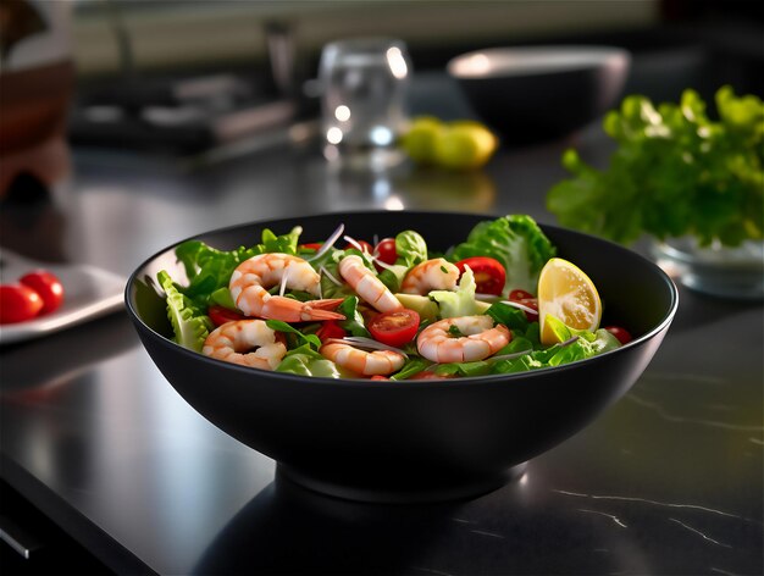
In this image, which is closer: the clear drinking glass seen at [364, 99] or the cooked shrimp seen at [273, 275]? The cooked shrimp
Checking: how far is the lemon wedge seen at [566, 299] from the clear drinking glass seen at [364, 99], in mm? Roughly 699mm
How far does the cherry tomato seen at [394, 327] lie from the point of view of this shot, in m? Roughly 0.793m
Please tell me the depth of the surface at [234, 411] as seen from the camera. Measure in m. Roughly 0.743m
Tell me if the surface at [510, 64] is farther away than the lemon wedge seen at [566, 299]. Yes
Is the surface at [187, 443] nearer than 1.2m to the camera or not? Yes
